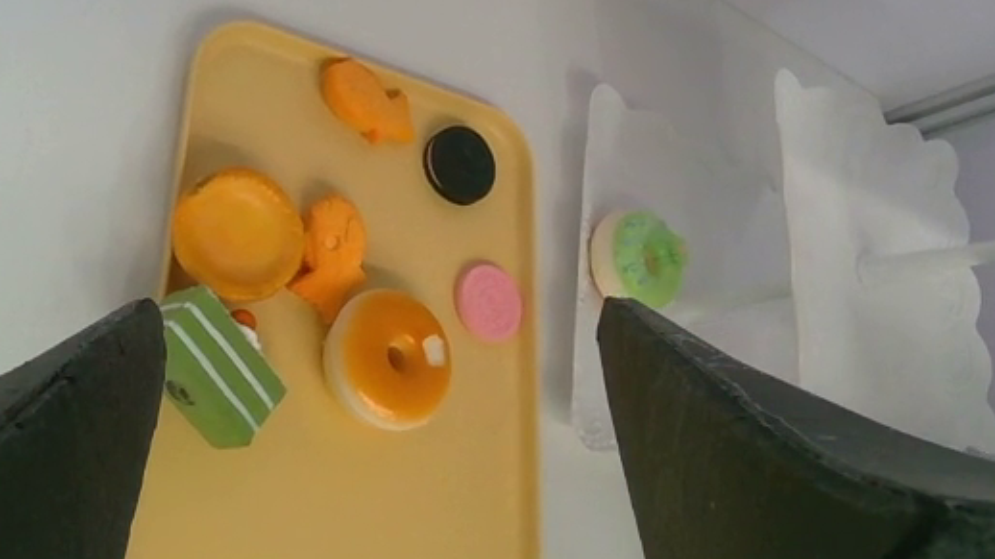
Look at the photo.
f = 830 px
Question: which is farther from the gripper fingertips, the pink round located at (485, 291) or the tan board located at (333, 556)?
Answer: pink round

Question: which way does the tan board located at (333, 556) move in the image to get to the black round located at (456, 148), up or down?
Answer: up

Question: Toward which side of the photo does the black round located at (456, 148) have to be moved to sit in line with the gripper?
Answer: left

Question: If the gripper moves 11 cm straight forward, do its fingertips overshoot the position level with the black round located at (456, 148)? Reply YES or NO.
Answer: NO

